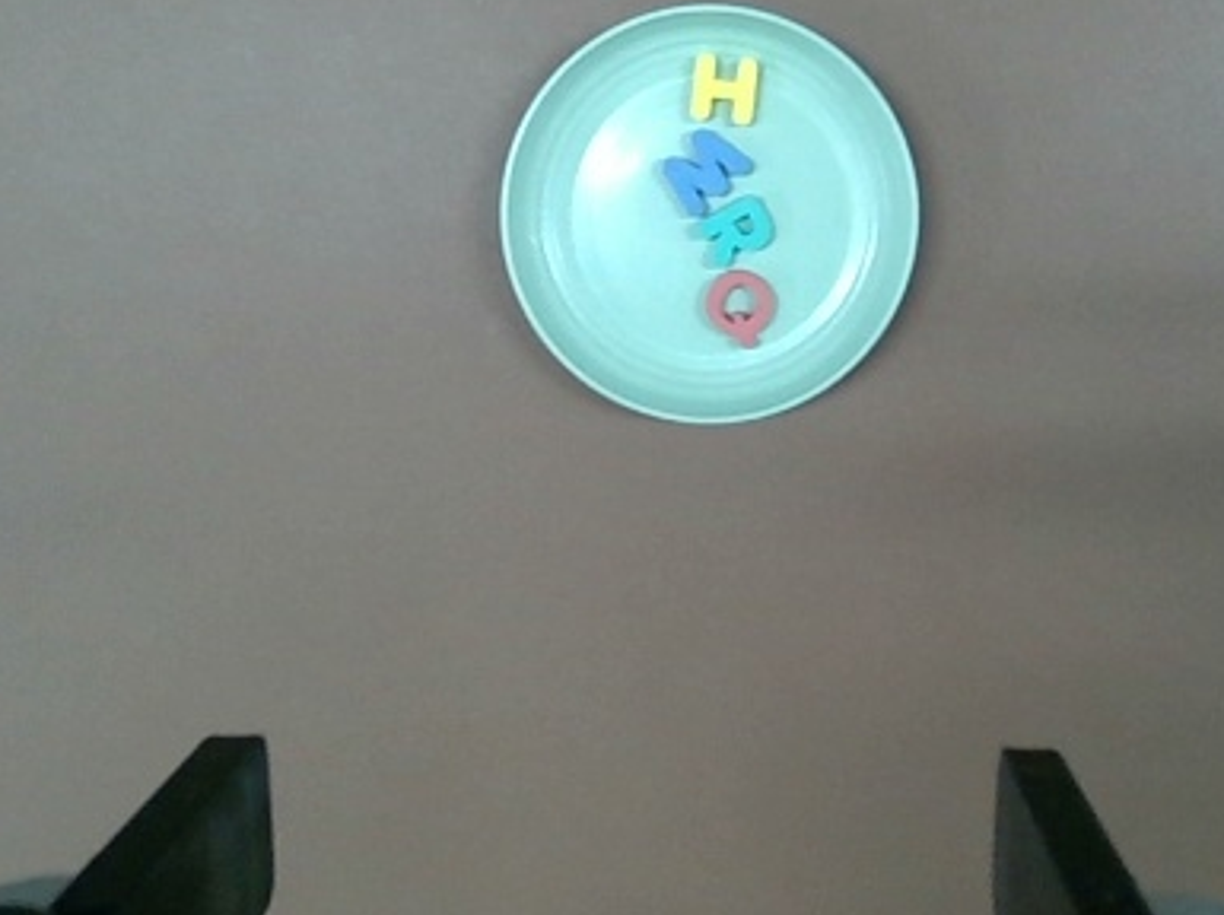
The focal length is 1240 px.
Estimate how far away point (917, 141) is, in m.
0.606
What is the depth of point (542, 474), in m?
0.632
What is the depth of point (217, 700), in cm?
65.1
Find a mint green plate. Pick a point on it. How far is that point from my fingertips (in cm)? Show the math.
Where the fingertips would meet: at (635, 809), depth: about 16.4 cm
Mint green plate: at (713, 284), depth: about 61.1 cm
Ahead = object depth - fingertip depth = 61.1 - 16.4 = 44.7 cm
Right of the fingertips: about 1.1 cm
Down from the fingertips: about -9.2 cm
Straight-line distance = sqrt(ahead^2 + right^2 + down^2) = sqrt(44.7^2 + 1.1^2 + (-9.2)^2) = 45.7 cm
